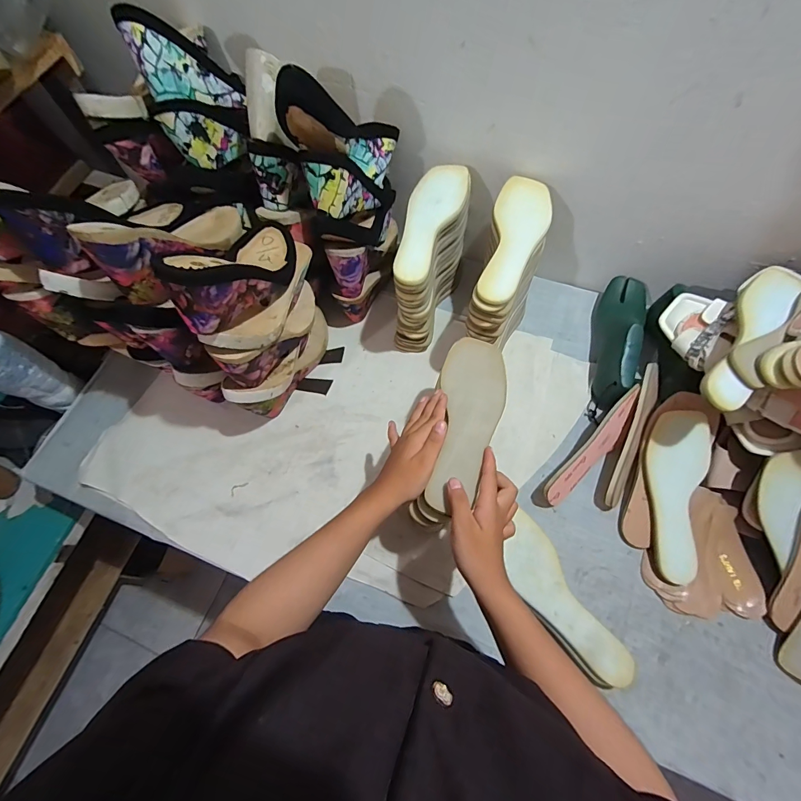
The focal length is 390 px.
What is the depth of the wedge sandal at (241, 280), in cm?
49.4
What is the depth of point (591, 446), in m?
0.588
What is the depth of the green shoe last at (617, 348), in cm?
65.7
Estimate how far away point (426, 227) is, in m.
0.570
